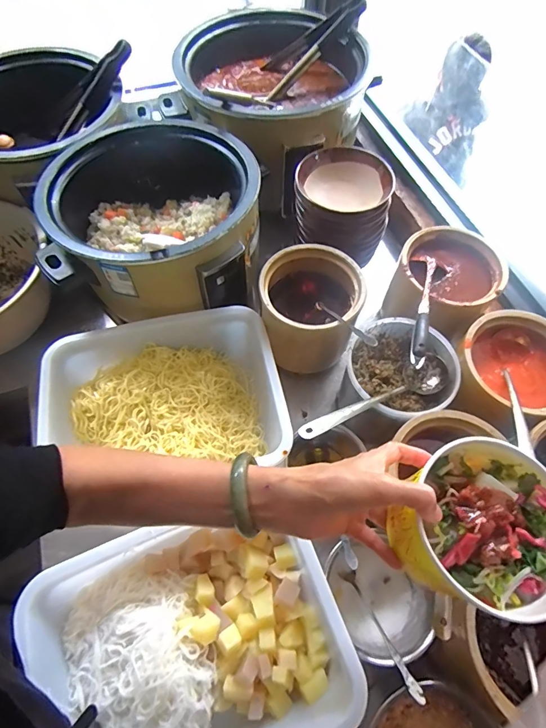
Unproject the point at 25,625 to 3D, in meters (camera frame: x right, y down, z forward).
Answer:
(-0.270, 0.286, 0.432)

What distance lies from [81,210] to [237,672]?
71.6 cm

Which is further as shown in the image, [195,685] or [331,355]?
[331,355]

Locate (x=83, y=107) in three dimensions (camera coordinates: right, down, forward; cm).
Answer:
(-35.4, -48.0, 73.8)

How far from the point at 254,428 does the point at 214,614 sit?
0.257 meters

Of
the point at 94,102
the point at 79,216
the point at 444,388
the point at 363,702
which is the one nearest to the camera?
the point at 363,702

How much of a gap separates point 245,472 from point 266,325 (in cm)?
35.4

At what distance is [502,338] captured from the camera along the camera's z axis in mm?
604

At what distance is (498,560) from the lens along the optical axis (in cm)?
28.4

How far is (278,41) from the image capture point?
0.893m

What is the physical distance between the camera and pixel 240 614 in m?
0.496

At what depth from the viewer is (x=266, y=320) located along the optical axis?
2.063 feet

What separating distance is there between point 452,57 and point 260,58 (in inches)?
40.90

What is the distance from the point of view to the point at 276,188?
847mm

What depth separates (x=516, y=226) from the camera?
89.80 inches

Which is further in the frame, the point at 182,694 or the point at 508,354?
the point at 508,354

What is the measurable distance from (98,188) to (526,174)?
240.9 centimetres

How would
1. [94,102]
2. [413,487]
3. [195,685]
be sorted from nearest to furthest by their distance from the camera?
[413,487] → [195,685] → [94,102]

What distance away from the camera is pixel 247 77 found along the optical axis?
2.883ft

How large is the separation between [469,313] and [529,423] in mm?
201

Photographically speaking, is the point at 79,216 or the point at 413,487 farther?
the point at 79,216

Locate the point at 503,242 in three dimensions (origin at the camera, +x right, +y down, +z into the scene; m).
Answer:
(1.359, -0.715, 2.330)

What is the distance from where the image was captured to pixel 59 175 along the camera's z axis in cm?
62.9
